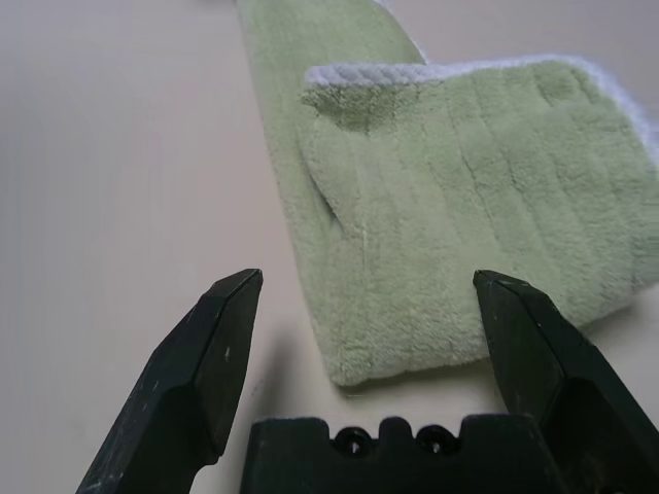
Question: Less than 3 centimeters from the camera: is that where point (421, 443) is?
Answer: No

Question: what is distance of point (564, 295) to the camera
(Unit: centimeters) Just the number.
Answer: 12.6

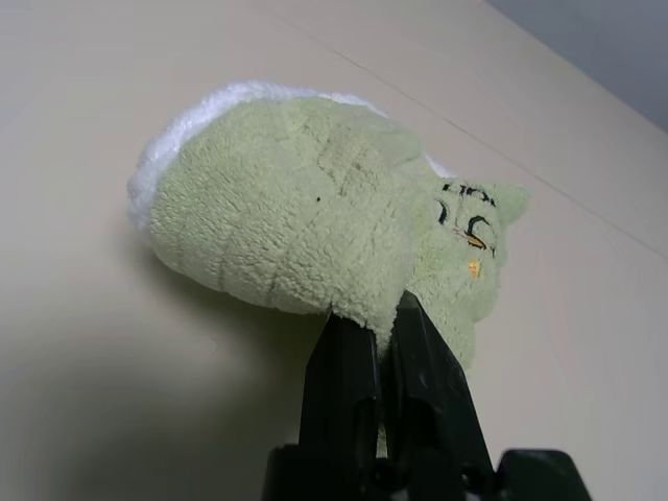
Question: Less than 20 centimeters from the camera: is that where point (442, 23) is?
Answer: No

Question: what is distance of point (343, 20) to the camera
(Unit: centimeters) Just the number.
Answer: 39.8

